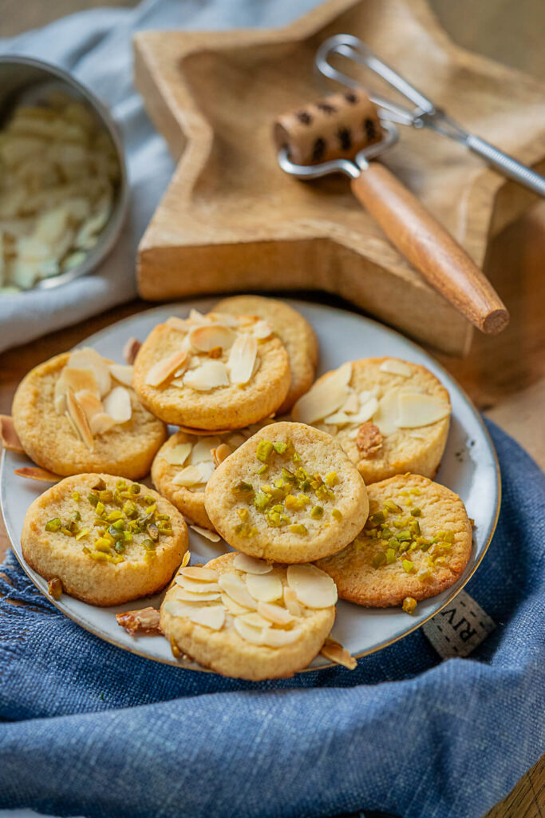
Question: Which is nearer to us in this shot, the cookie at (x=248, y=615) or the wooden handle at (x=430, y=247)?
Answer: the cookie

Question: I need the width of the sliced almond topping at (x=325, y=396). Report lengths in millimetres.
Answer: 13 millimetres

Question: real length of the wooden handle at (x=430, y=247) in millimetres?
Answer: 83 millimetres

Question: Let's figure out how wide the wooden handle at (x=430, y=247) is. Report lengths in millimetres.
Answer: 19 millimetres

